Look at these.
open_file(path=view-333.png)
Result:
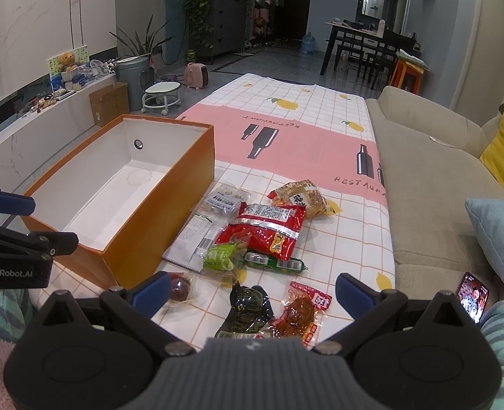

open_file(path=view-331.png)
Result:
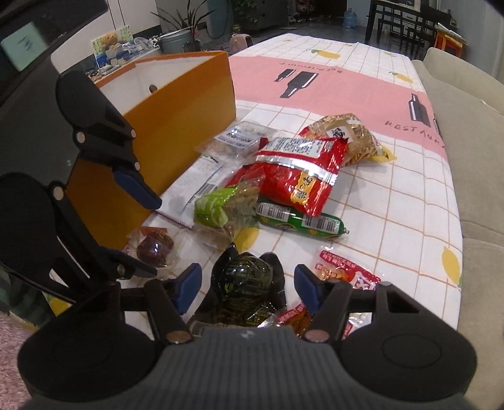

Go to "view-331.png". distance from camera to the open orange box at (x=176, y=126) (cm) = 24.6
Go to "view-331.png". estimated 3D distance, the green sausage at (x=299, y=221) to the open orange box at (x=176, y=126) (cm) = 16.8
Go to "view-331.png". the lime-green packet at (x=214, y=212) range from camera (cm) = 18.6
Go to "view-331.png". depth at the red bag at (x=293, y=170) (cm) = 20.6
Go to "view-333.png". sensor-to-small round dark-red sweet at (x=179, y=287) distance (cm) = 29.6
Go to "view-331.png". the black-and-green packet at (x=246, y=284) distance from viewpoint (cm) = 16.5
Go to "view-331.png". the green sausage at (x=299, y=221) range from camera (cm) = 20.8
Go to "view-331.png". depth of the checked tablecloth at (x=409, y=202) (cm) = 22.9
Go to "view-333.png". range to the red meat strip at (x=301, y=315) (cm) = 29.5
